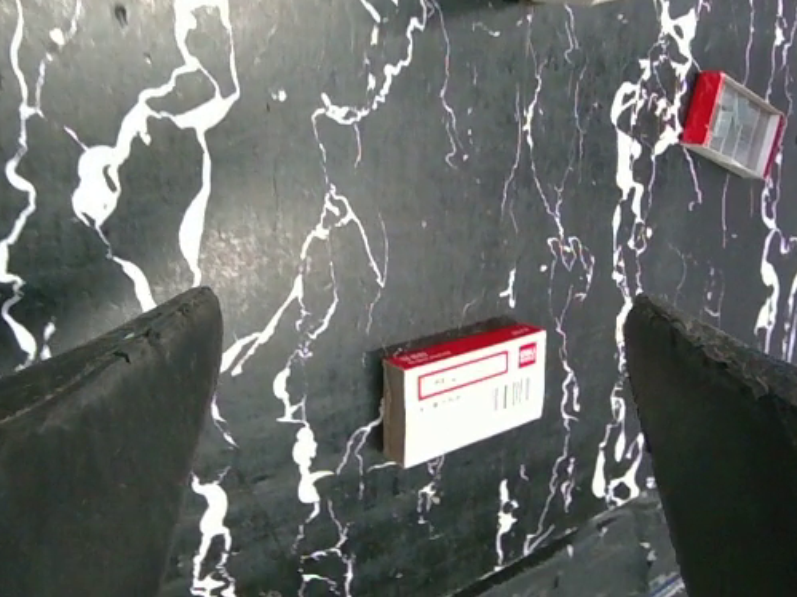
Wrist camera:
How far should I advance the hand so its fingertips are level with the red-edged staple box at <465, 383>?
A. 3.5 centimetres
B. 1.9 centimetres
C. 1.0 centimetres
A.
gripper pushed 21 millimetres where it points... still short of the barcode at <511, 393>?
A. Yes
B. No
A.
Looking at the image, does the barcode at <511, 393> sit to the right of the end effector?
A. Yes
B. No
A.
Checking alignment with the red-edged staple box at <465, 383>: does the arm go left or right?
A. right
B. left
A.
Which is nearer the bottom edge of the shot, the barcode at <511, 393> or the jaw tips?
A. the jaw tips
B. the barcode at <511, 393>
B.
